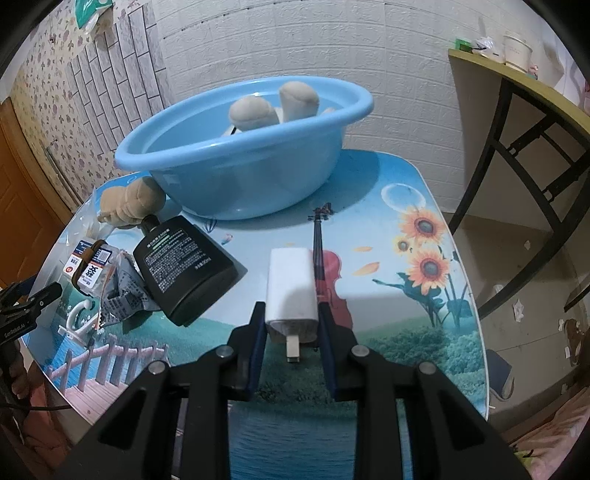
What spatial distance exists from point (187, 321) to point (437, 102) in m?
0.80

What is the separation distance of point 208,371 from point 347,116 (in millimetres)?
148

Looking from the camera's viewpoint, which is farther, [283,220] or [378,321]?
[283,220]

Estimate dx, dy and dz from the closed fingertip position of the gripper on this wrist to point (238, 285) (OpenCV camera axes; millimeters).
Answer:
(-41, -10, 31)

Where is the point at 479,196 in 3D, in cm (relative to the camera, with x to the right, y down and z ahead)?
(78.8, -22.0, 69.7)

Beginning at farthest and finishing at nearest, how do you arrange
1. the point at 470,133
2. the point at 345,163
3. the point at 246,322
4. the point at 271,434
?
1. the point at 470,133
2. the point at 345,163
3. the point at 246,322
4. the point at 271,434

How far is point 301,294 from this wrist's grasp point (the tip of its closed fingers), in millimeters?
23

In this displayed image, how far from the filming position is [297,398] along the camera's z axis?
108 mm

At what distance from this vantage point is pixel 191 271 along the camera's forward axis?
0.462 ft

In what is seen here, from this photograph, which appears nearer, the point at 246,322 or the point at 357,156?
the point at 246,322

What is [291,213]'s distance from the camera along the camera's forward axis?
20.5 centimetres

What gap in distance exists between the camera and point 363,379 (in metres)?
0.06

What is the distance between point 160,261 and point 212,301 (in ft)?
0.17

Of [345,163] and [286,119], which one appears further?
[345,163]

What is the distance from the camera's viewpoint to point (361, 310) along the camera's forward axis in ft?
0.46

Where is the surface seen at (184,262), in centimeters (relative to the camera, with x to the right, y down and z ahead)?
(-7.7, 1.0, 14.7)

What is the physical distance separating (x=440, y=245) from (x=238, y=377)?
7.16 inches

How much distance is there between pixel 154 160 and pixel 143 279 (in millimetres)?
93

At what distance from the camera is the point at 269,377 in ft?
0.39

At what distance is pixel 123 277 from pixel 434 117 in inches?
32.48

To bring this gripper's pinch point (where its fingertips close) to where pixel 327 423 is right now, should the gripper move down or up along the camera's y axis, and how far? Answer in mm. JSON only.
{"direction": "down", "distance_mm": 60}

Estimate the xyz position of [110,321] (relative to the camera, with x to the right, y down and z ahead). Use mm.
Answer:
(-134, 54, 120)

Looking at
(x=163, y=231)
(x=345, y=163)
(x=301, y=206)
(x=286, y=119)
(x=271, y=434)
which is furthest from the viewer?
(x=345, y=163)

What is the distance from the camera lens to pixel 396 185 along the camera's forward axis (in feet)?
0.73

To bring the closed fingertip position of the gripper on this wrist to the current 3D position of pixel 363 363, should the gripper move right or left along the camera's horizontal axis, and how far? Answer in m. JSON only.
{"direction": "right", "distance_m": 0.023}

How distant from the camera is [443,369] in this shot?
104 mm

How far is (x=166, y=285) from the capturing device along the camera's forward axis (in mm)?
136
